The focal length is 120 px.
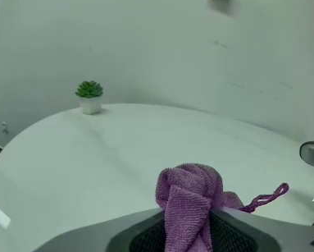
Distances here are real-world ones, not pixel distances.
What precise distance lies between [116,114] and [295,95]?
2.890 feet

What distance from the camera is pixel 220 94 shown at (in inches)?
20.82

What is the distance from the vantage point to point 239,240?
0.138 feet

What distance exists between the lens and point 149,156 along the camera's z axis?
20.6 centimetres

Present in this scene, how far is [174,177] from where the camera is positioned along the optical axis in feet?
0.278

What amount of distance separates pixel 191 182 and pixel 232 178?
0.441ft

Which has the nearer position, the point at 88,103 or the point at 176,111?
the point at 88,103

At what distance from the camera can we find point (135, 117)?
0.370 m

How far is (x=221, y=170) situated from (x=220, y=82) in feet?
1.525

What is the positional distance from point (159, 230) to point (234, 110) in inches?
24.35

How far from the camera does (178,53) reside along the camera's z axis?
50.9 cm

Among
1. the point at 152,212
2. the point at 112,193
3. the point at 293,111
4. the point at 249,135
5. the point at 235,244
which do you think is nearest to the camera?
the point at 235,244

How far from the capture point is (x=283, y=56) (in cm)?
38.8

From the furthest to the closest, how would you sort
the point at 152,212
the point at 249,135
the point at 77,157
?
the point at 249,135, the point at 77,157, the point at 152,212

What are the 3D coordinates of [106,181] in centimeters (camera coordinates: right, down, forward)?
(-6.7, 6.7, 15.0)

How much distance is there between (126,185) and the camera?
0.146 metres

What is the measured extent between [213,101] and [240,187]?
1.552 ft

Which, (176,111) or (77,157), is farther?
(176,111)

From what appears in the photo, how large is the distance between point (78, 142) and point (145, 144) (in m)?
0.125

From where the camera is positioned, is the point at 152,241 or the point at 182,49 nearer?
the point at 152,241

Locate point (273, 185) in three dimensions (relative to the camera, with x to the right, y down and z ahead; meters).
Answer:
(0.209, 0.104, 0.145)

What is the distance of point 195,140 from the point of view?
0.907 feet

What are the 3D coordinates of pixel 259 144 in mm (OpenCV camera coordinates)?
(332, 50, 314)
